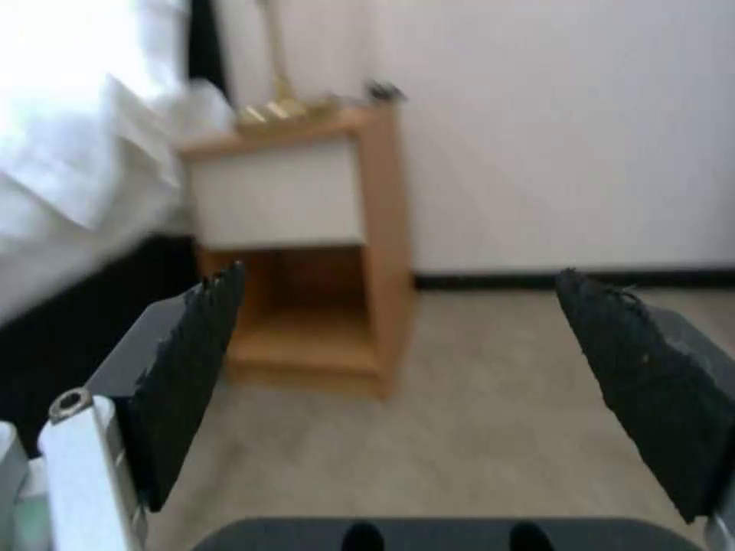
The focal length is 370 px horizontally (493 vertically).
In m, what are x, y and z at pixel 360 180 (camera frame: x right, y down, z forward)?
(-0.013, -0.126, 0.662)

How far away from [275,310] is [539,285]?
73.0 centimetres

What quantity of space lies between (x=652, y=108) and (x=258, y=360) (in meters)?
0.996

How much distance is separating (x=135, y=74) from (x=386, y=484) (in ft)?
2.721

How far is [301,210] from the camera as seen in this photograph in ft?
2.302

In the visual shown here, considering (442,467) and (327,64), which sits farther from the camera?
(327,64)

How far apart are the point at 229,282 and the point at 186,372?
0.029m

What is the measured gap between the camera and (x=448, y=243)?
105.3 centimetres

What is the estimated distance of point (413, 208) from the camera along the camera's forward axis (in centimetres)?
105.2

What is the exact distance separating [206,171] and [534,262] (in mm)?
826

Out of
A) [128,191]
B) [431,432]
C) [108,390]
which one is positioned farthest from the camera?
[431,432]

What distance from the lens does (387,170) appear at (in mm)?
821

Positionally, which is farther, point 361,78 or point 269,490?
point 361,78

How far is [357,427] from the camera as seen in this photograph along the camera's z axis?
0.754 m

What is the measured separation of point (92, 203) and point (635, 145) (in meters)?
1.097

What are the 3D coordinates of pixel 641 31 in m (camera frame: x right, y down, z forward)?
(0.594, -0.396, 0.798)

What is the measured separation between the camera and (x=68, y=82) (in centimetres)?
54.8

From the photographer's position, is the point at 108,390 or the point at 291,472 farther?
the point at 291,472

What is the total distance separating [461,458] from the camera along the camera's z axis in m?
0.662

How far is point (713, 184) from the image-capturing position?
840 mm

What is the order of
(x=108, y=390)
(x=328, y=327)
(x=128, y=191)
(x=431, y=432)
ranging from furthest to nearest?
(x=328, y=327)
(x=431, y=432)
(x=128, y=191)
(x=108, y=390)

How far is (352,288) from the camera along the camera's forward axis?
1.061m

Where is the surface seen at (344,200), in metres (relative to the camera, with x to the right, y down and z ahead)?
(-0.041, -0.103, 0.673)
